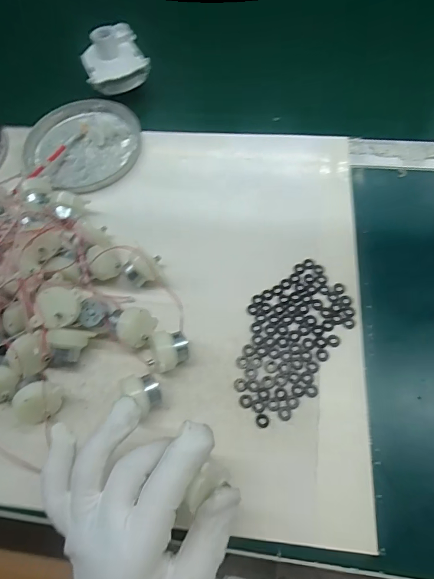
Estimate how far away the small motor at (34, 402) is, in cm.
27.8
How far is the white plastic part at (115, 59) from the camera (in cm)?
45.2
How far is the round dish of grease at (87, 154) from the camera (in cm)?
41.3
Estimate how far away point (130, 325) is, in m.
0.288
